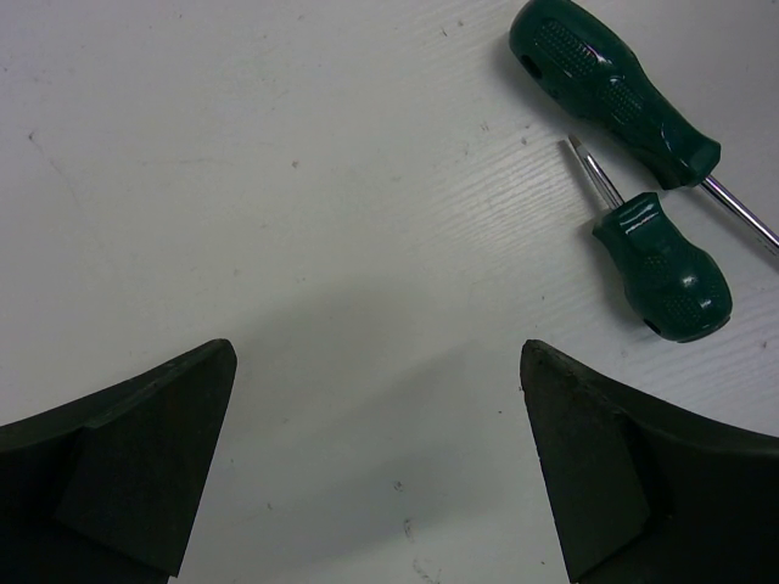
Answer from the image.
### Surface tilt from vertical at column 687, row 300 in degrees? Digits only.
77

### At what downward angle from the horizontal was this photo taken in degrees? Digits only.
86

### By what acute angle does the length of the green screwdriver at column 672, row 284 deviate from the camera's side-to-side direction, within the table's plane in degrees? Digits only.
57

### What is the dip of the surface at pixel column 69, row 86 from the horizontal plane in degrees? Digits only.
0

